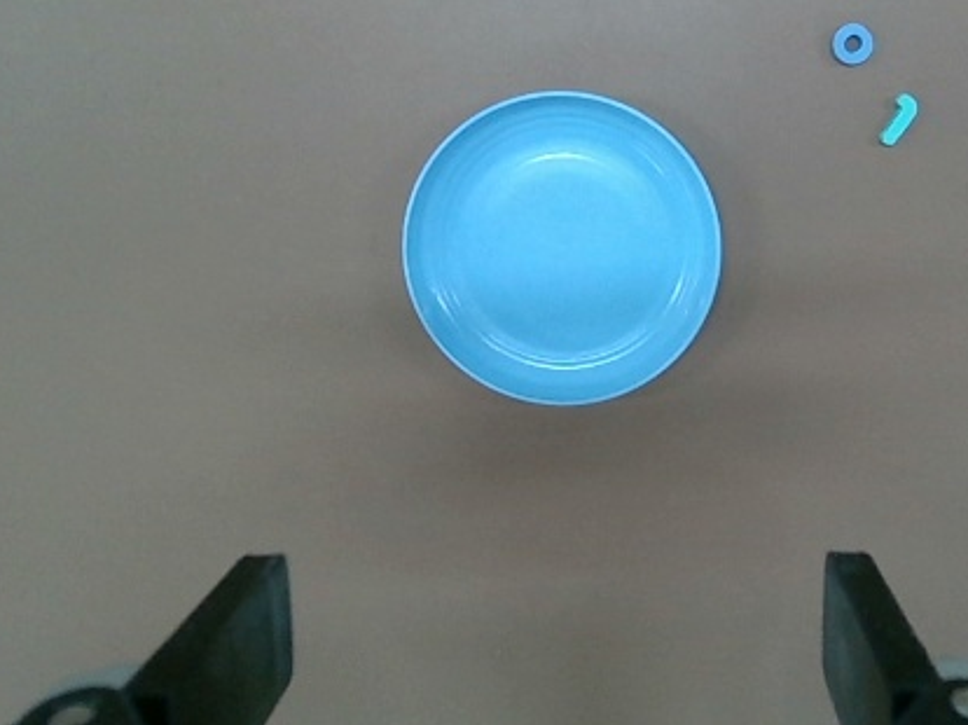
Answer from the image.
object width the blue plate: 19.7 centimetres
the blue plate distance to camera: 58.1 centimetres
